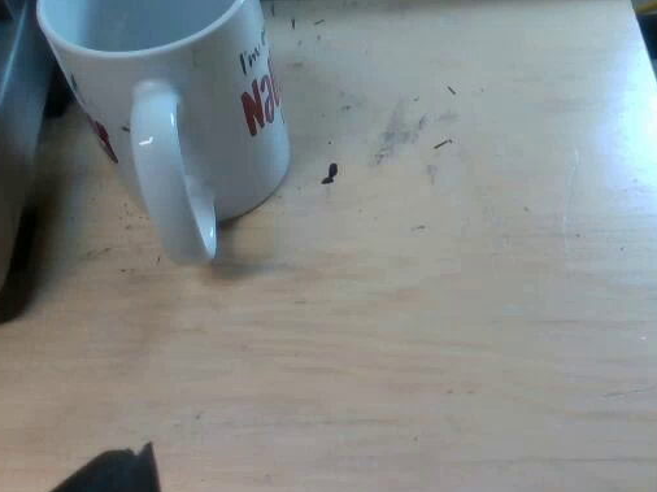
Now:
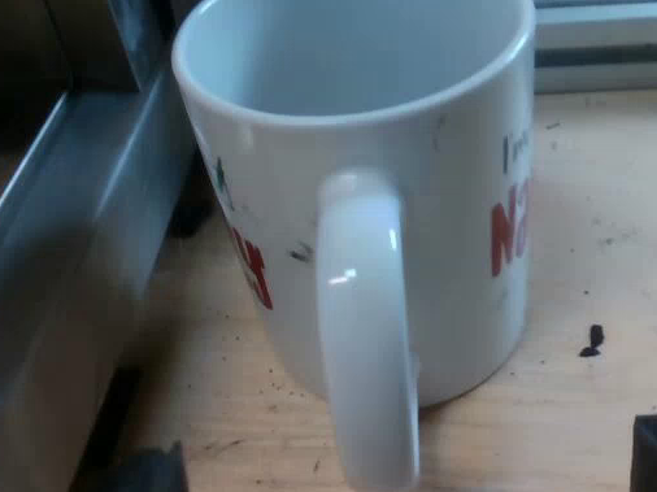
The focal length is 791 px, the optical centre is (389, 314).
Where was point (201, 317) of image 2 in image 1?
[75, 173]
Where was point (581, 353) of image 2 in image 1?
[322, 181]
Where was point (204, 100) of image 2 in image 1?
[60, 43]
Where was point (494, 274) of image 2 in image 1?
[252, 134]
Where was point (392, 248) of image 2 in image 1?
[172, 124]
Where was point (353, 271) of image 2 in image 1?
[152, 137]
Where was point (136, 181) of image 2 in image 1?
[19, 82]
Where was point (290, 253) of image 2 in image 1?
[122, 128]
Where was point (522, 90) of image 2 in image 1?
[252, 23]
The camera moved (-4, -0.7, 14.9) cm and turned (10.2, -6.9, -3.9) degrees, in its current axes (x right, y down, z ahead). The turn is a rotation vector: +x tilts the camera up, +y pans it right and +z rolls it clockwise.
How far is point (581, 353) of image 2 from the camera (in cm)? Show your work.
Same point in image 1: (322, 181)
Lens distortion: small
Corrected for the turn = (322, 181) rotated by (-10.2, 6.9, 3.9) degrees = (422, 322)
Parallax in x = 422 - 581 = -159 px
Pixels from centre = 422 - 389 = 33 px
Depth = (focal length * move right - pixels from centre * move ahead) / parallax = (791 * (-4) - 33 * 14.9) / (-159) = (-3164 - 491.7) / (-159) = -3655.7 / (-159) = 23.0 cm
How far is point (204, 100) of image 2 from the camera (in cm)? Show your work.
Same point in image 1: (60, 43)
Lens distortion: small
Corrected for the turn = (60, 43) rotated by (-10.2, 6.9, 3.9) degrees = (191, 184)
Parallax in y = 184 - 100 = 84 px
Pixels from centre = 184 - 314 = -130 px
Depth = (focal length * move down - pixels from centre * move ahead) / parallax = (791 * (-0.7) - (-130) * 14.9) / 84 = (-553.7 - (-1937)) / 84 = 1383.3 / 84 = 16.5 cm
